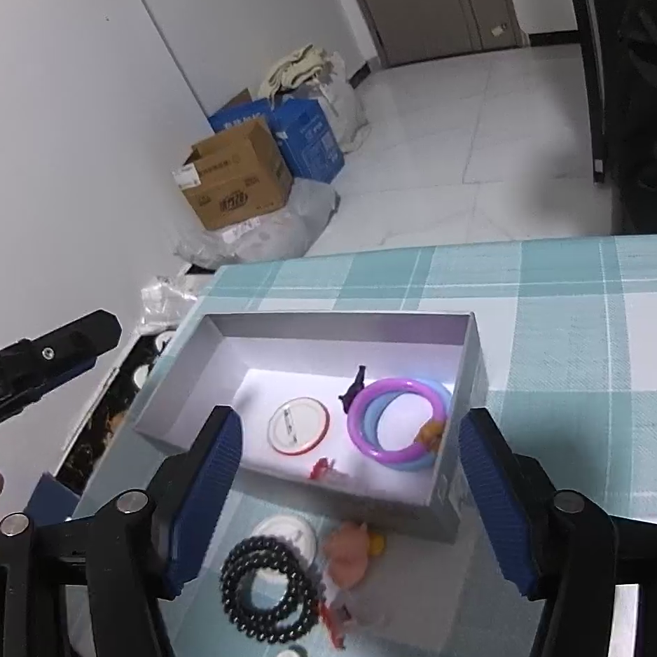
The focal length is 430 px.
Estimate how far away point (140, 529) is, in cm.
6.5
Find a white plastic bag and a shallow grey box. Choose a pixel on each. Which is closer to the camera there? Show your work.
White plastic bag: pixel (284, 232), depth ≈ 111.9 cm
Shallow grey box: pixel (249, 362), depth ≈ 31.4 cm
Depths: 31.4 < 111.9
Closer to the camera: shallow grey box
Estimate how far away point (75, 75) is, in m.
0.829
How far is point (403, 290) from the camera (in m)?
0.326
